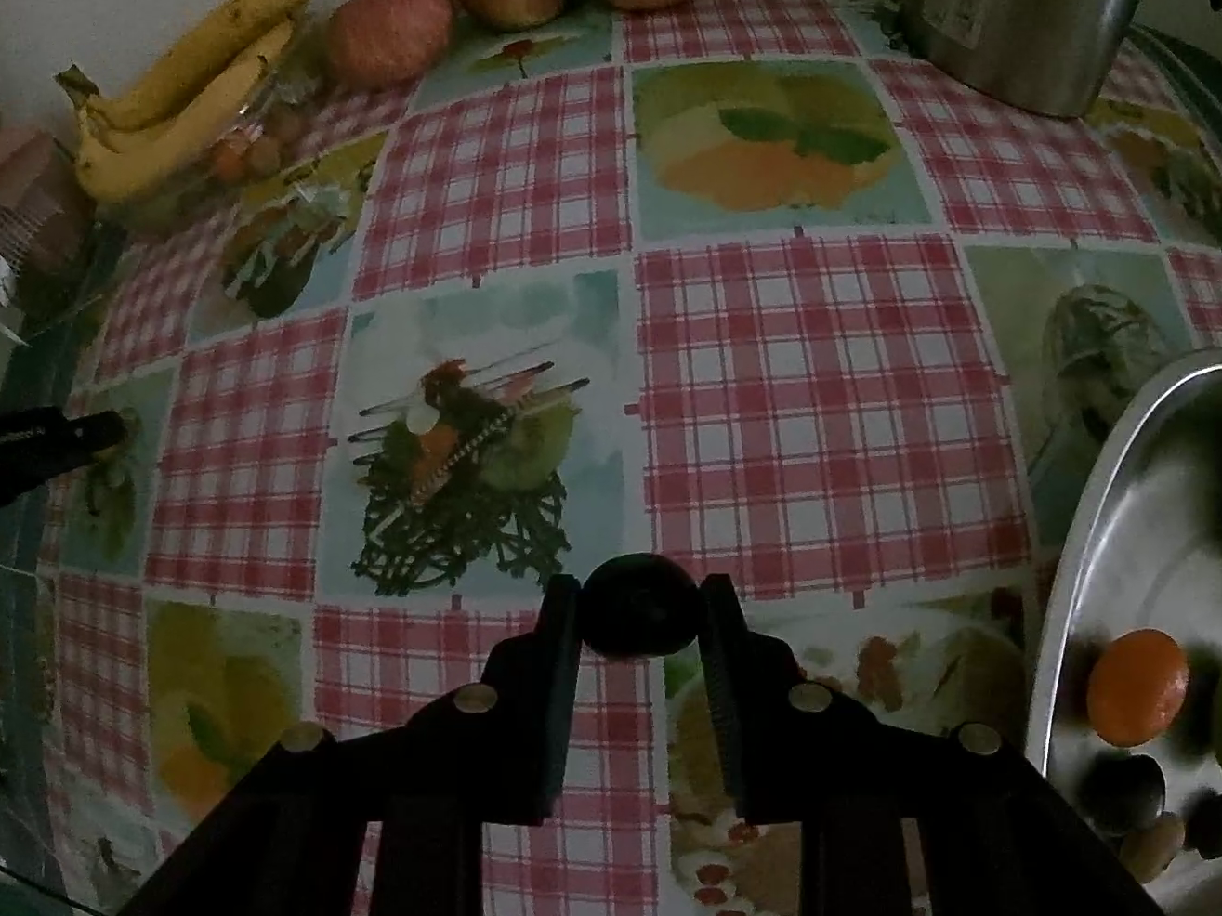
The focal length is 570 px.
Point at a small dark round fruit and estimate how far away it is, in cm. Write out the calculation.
Position in the image: (641, 616)
Opposite edges: (640, 553), (640, 658)
Apparent size = 658 - 553 = 105 px
Actual size ~ 2.2 cm
Depth = focal length * actual size / apparent size = 570 * 2.2 / 105 = 11.9 cm
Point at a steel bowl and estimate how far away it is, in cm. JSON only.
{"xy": [1092, 495], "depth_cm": 11.8}
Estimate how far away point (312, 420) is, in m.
0.20
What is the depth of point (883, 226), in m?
0.19
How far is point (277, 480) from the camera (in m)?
0.20
